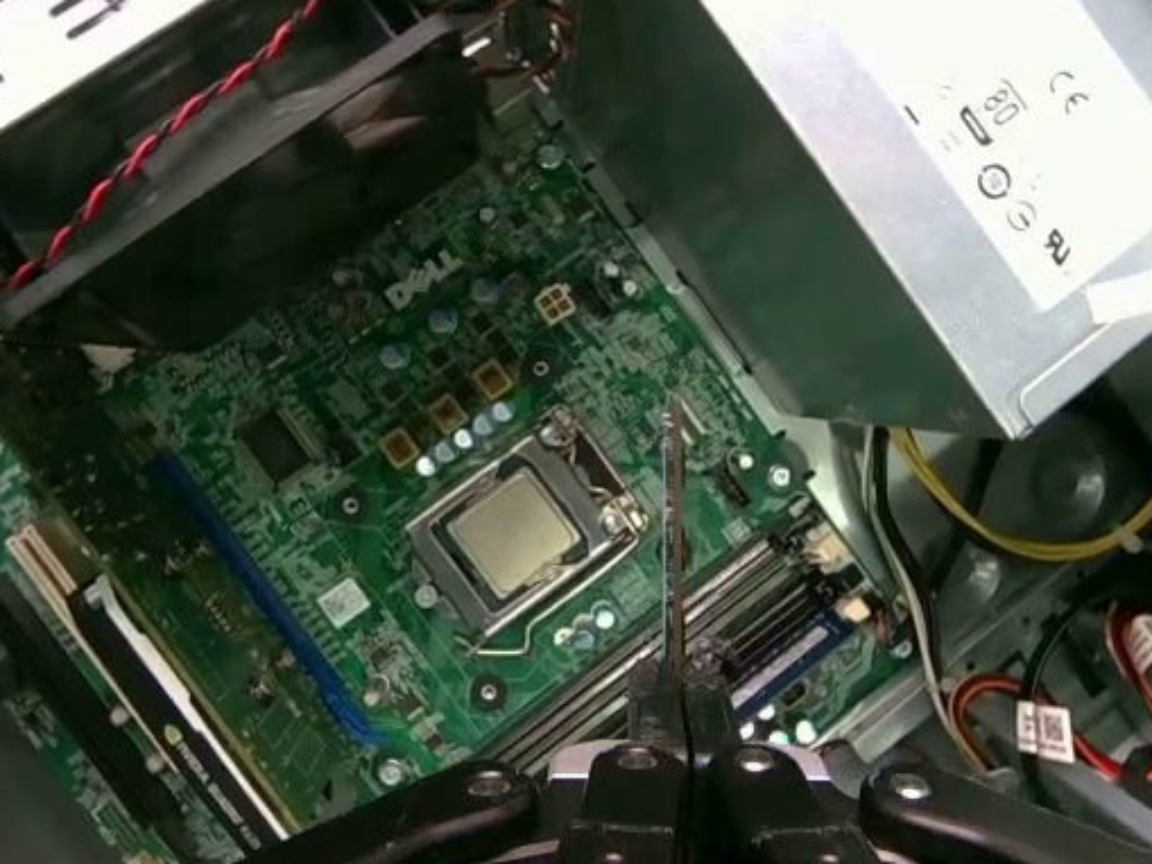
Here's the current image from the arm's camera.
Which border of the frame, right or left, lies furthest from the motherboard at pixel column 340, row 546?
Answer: Right
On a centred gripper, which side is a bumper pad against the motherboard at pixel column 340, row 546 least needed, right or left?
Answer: Right
